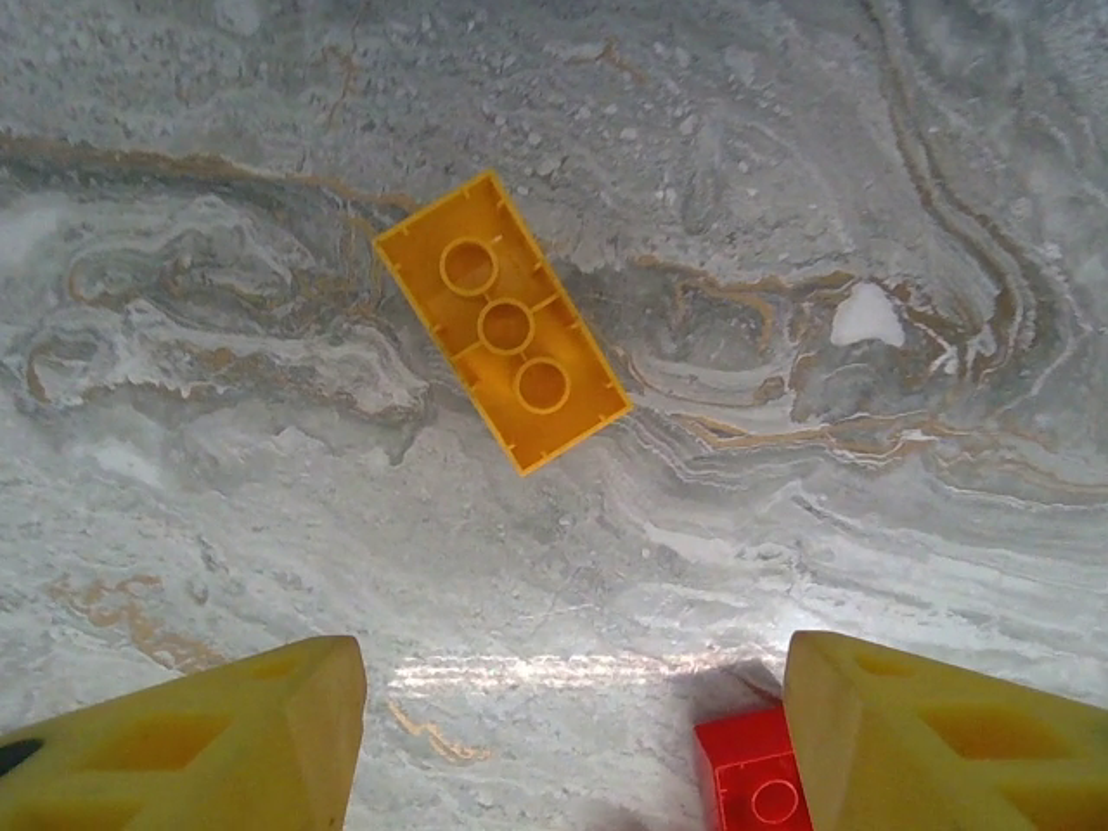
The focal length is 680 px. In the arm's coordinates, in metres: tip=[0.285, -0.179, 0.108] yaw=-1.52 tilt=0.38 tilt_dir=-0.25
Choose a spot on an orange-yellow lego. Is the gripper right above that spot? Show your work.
Orange-yellow lego: at (471, 269)
Where the gripper would land: (531, 516)
Gap right in the image: about -0.015 m
Gap up in the image: about 0.064 m
Image right, in the arm's axes = (cos(yaw), sin(yaw)) = (cos(-1.52), sin(-1.52)) = (0.051, -0.999)
Image up, in the arm's axes = (-sin(yaw), cos(yaw)) = (0.999, 0.051)
Move = gap right * image right + gap up * image up = -0.015 * (0.051, -0.999) + 0.064 * (0.999, 0.051) = (0.063, 0.018) m
Target = tip + move = (0.285, -0.179) + (0.063, 0.018) = (0.348, -0.161) m
Length of the move = sqrt(0.063^2 + 0.018^2) = 0.066 m
Lined up (within 0.02 m)? 0.066 >= 0.02, so no
